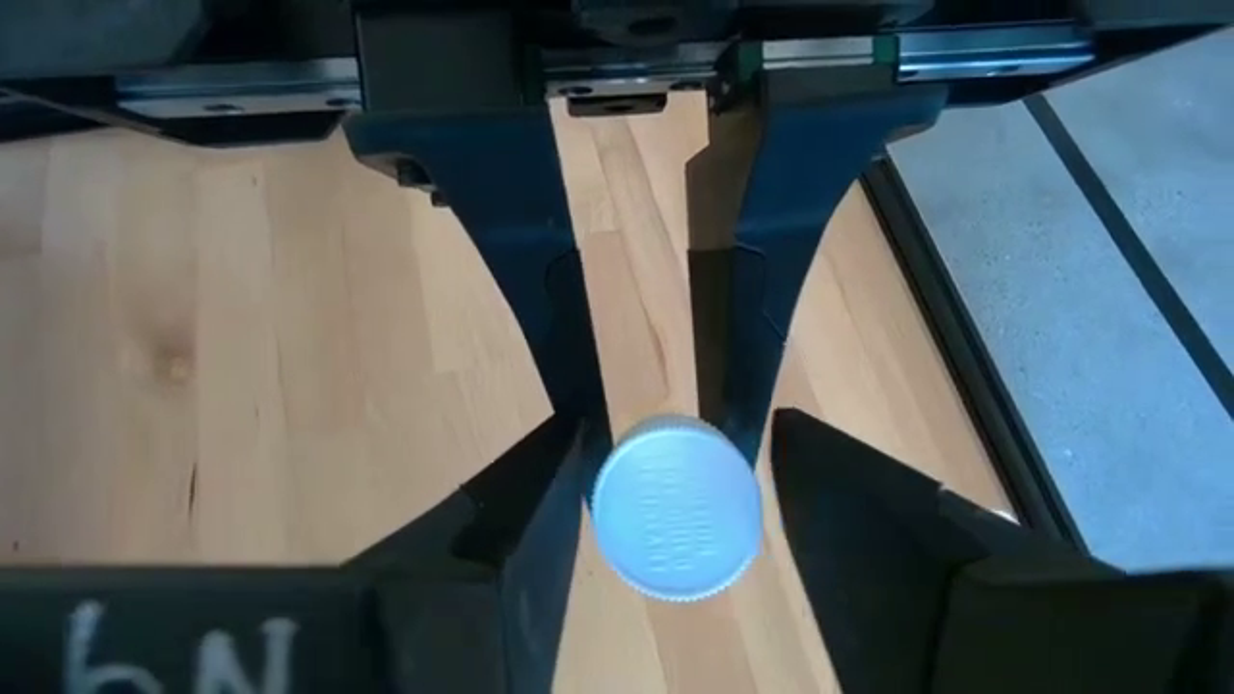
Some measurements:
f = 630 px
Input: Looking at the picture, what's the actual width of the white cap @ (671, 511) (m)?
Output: roughly 0.026 meters
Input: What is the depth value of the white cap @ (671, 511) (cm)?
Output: roughly 9.1 centimeters
